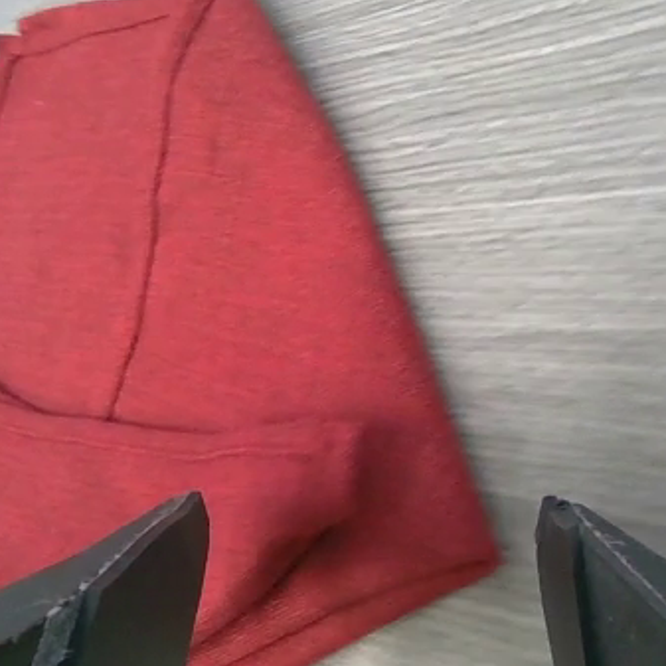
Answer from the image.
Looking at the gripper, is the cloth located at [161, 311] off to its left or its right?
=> left
